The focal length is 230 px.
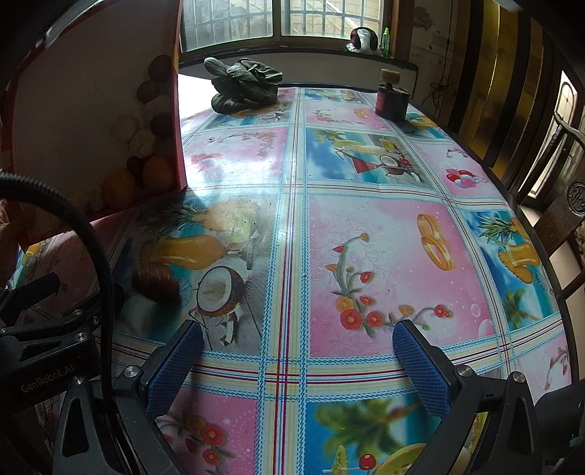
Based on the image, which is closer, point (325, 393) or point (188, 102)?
point (325, 393)

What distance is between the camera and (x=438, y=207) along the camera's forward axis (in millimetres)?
172

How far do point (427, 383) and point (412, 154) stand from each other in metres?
0.26

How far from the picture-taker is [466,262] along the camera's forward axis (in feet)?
0.45

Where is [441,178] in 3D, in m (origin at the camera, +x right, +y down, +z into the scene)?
(0.166, -0.092, 0.202)

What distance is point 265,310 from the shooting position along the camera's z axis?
12.2 cm

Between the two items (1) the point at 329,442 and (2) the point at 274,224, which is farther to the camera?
(2) the point at 274,224

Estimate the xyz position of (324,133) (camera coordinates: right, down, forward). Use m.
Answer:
(0.038, -0.161, 0.254)

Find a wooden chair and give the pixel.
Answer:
(563, 204)

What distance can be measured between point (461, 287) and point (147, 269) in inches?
8.79

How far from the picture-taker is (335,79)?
2.971ft

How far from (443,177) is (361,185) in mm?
116

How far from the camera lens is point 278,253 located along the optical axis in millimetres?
144

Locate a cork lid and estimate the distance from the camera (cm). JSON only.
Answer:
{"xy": [390, 76], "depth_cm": 25.7}

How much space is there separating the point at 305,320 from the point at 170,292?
0.09 metres

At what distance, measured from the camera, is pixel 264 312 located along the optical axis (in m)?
0.12

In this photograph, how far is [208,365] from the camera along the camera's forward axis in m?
0.10

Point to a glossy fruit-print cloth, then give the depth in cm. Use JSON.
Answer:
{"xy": [365, 238], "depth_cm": 15.1}

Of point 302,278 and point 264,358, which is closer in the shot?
point 264,358

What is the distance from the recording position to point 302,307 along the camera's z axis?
12.3cm
